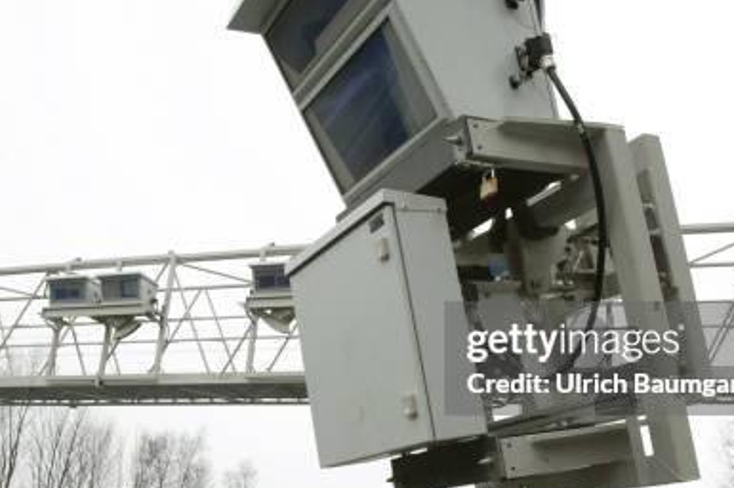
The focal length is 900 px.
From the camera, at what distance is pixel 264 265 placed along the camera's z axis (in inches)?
556

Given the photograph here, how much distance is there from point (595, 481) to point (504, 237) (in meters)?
1.18

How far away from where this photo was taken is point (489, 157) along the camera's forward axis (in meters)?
3.45

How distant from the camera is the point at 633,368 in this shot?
3.47 meters

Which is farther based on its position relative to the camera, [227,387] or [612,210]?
[227,387]

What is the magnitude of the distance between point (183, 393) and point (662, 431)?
12436 mm

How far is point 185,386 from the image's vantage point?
14.3 m

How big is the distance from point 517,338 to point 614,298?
1.64 feet

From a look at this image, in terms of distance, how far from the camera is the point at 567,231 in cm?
412

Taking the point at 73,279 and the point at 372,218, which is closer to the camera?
the point at 372,218

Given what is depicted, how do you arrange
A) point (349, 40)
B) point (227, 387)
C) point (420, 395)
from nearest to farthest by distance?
point (420, 395)
point (349, 40)
point (227, 387)

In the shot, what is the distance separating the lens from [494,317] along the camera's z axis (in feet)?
12.8

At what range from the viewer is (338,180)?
14.2 feet

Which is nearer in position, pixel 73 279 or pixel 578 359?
pixel 578 359

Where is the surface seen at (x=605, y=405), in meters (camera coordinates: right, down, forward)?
(0.93, 0.63, 3.57)

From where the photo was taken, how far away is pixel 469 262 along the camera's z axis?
4234mm

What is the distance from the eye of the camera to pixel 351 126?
4132 mm

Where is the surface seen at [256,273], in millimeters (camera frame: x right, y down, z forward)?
(-1745, 463, 14150)

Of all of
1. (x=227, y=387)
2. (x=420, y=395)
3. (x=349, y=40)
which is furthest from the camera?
(x=227, y=387)

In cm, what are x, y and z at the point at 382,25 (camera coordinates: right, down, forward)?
(6, -90, 369)

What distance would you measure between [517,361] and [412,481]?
691 millimetres

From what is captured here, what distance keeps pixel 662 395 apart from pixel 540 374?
64 centimetres

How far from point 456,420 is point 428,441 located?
0.13 metres
